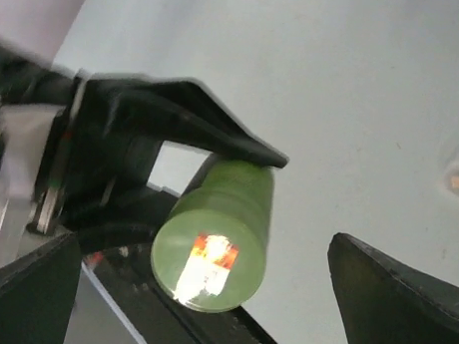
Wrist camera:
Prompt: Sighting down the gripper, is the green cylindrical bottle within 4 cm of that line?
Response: yes

